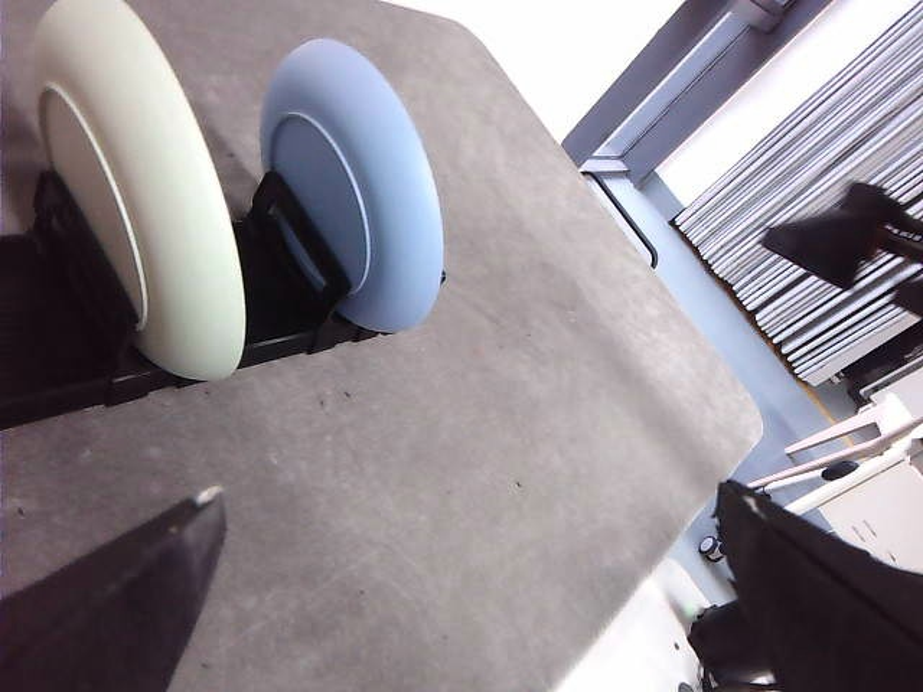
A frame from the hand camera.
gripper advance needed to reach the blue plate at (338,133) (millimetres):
293
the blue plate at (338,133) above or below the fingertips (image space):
above
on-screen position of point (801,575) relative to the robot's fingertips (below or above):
below
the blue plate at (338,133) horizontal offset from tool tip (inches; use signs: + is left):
3
